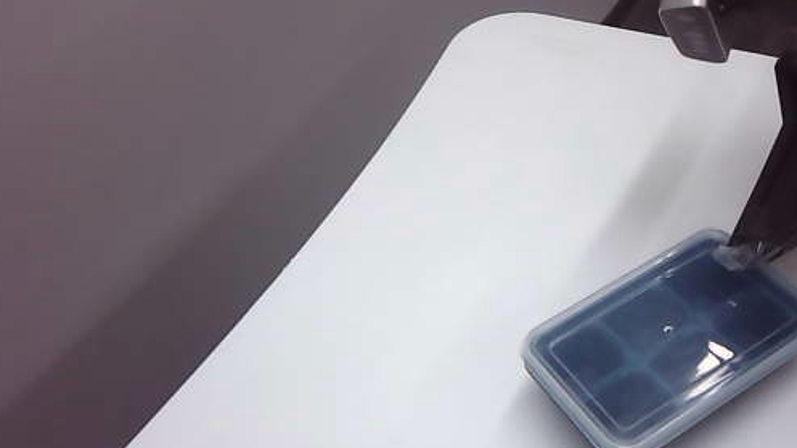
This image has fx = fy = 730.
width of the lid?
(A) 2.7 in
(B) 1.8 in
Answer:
(A) 2.7 in
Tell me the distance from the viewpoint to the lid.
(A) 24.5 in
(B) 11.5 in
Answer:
(B) 11.5 in
